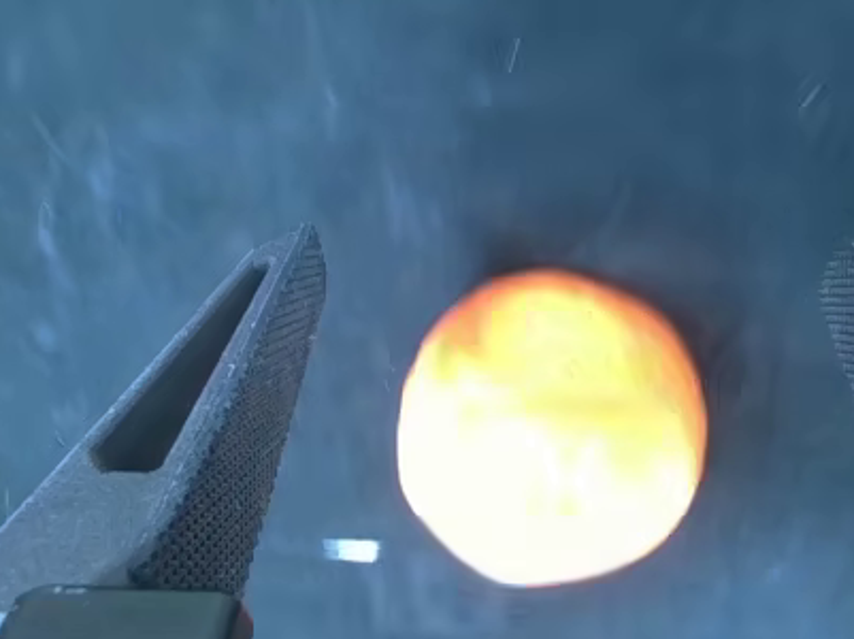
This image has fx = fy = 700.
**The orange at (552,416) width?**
approximately 70 millimetres

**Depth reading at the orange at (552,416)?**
approximately 144 millimetres

